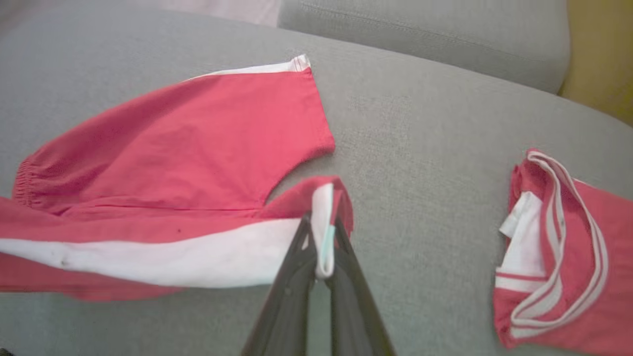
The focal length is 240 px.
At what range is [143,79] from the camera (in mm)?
304

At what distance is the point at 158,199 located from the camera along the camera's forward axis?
0.22 meters

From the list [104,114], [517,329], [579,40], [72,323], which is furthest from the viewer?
[579,40]

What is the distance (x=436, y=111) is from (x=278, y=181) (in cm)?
20.2

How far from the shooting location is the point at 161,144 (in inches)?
9.67

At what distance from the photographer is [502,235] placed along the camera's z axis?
226 mm

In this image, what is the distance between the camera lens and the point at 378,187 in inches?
9.46

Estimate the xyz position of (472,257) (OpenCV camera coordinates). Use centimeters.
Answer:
(14.1, 5.4, 21.8)

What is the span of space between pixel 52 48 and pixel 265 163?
16.34 inches

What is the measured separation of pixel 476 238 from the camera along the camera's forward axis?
0.734 ft

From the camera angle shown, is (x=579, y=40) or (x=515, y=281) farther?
(x=579, y=40)

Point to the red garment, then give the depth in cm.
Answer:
(559, 247), 18.5 cm

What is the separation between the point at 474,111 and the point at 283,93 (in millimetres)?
229

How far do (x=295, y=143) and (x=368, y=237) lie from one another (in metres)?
0.12

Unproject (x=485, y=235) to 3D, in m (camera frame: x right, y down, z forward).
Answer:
(0.158, 0.035, 0.225)

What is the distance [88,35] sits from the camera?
355 mm

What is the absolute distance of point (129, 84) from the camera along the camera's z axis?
30.1cm

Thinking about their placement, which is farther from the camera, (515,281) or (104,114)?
(104,114)
